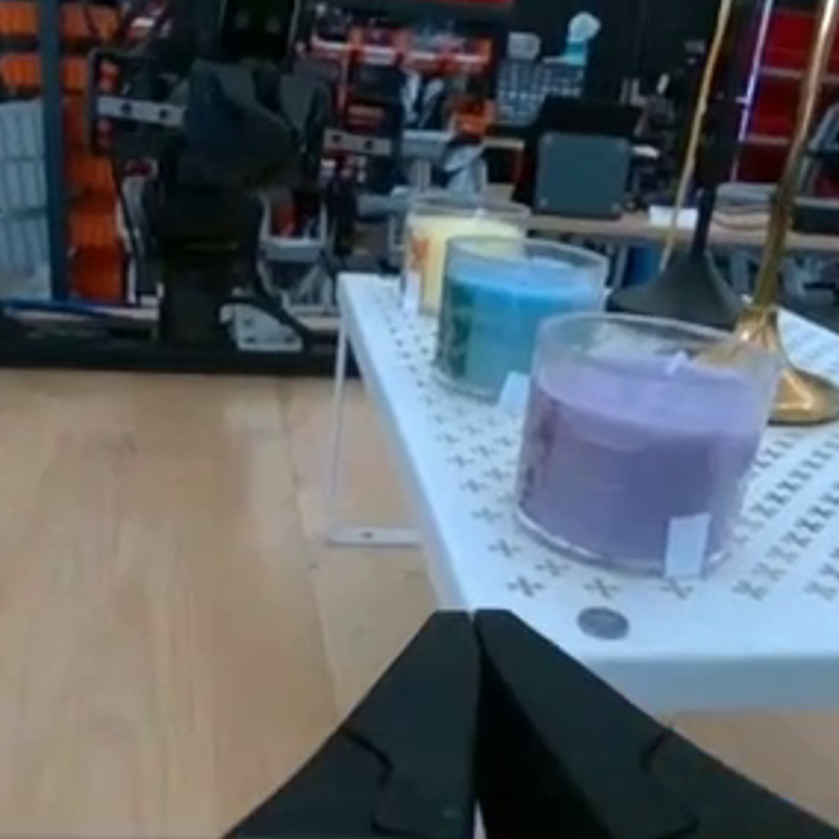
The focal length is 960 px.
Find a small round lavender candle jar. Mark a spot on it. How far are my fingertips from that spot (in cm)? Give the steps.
Where the fingertips would meet: at (466, 649), depth ~ 10.9 cm
Small round lavender candle jar: at (649, 390), depth ~ 18.8 cm
Forward = object depth - fingertip depth = 18.8 - 10.9 = 7.9 cm
Right of the fingertips ~ 4.4 cm
Down from the fingertips ~ -3.8 cm
Straight-line distance = sqrt(forward**2 + right**2 + down**2) = sqrt(7.9**2 + 4.4**2 + (-3.8)**2) = 9.8 cm
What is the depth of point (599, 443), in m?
0.190
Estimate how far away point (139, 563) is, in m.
0.464
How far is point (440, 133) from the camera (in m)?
2.356
